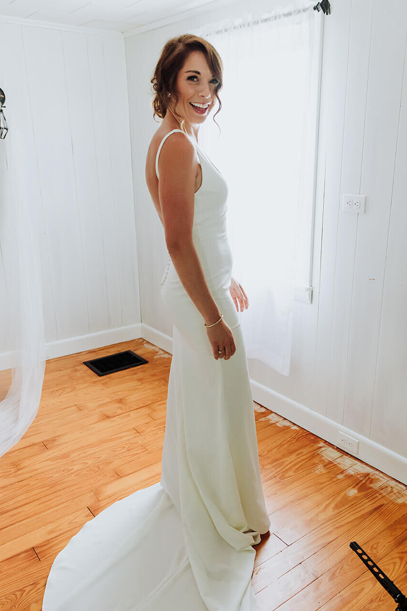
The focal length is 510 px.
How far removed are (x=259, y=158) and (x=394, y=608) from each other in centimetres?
188

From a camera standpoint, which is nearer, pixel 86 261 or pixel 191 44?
pixel 191 44

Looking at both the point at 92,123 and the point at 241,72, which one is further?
the point at 92,123

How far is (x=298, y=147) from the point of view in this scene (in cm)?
223

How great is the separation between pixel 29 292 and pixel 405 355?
2.19m

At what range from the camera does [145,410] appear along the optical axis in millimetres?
2846

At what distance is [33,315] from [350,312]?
191 cm

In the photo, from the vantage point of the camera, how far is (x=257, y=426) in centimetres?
262

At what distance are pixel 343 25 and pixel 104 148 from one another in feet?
6.41

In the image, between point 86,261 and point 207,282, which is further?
point 86,261

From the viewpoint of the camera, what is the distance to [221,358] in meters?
1.61

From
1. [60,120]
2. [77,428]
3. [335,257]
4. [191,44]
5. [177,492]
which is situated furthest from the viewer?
[60,120]

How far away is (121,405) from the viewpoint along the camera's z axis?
9.53ft

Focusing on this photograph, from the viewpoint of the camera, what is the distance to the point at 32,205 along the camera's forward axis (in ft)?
10.8

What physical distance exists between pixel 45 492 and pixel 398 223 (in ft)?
6.00

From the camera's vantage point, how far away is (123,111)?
355cm

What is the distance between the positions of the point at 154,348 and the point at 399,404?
2073 millimetres

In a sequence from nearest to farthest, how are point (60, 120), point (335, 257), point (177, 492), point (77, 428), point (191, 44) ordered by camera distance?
point (191, 44) → point (177, 492) → point (335, 257) → point (77, 428) → point (60, 120)

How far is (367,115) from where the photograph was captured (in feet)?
6.57

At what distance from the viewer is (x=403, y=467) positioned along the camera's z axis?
2098 mm

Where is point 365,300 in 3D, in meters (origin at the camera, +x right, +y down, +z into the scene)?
(0.70, -0.02, 2.15)

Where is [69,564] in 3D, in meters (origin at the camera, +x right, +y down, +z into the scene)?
(-0.46, 0.89, 1.73)

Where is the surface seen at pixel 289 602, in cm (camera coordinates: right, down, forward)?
(27, 94, 158)
